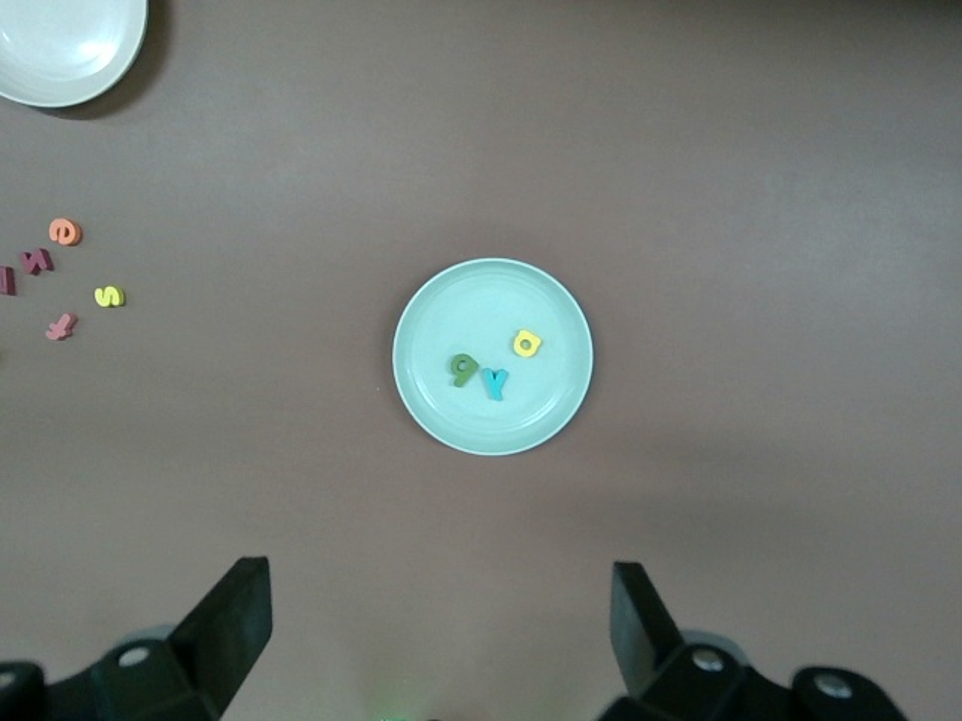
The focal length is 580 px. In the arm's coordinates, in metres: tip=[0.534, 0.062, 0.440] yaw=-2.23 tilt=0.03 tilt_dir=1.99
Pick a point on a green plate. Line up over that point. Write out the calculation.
Green plate: pixel (445, 415)
Where the gripper would land: (476, 358)
Gap right in the image ≈ -0.033 m
Gap up in the image ≈ -0.059 m
Image right, in the arm's axes = (cos(yaw), sin(yaw)) = (cos(-2.23), sin(-2.23)) = (-0.612, -0.790)
Image up, in the arm's axes = (-sin(yaw), cos(yaw)) = (0.790, -0.612)
Move = gap right × image right + gap up × image up = -0.033 × (-0.612, -0.790) + (-0.059) × (0.790, -0.612) = (-0.026, 0.062) m
New position = tip + move = (0.534, 0.062) + (-0.026, 0.062) = (0.508, 0.124) m
Length of the move = √((-0.026)² + 0.062²) = 0.067 m
Lined up before moving (within 0.02 m)? 0.067 ≥ 0.02, so no
